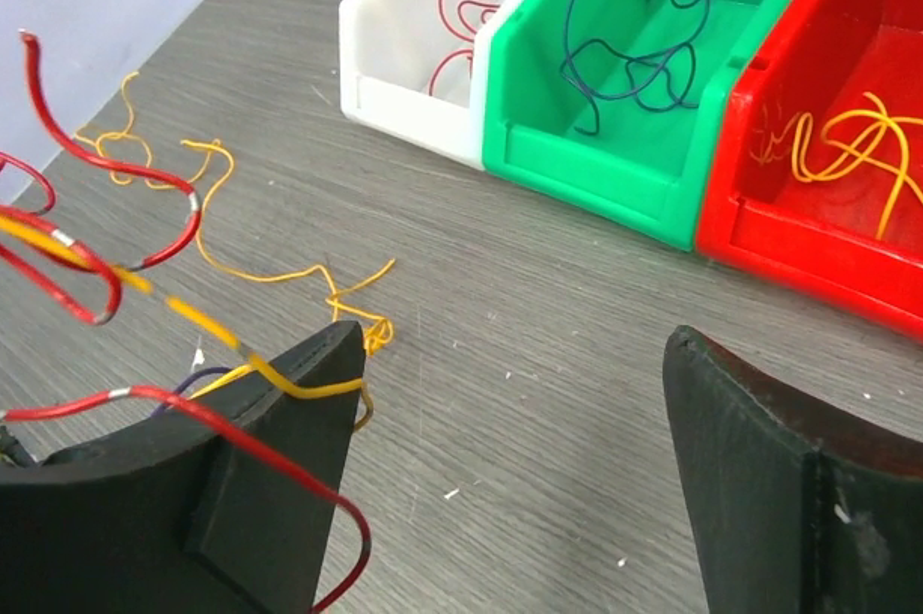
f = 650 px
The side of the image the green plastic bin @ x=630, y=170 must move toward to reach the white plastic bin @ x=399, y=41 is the left.
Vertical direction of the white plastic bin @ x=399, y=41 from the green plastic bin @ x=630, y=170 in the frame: up
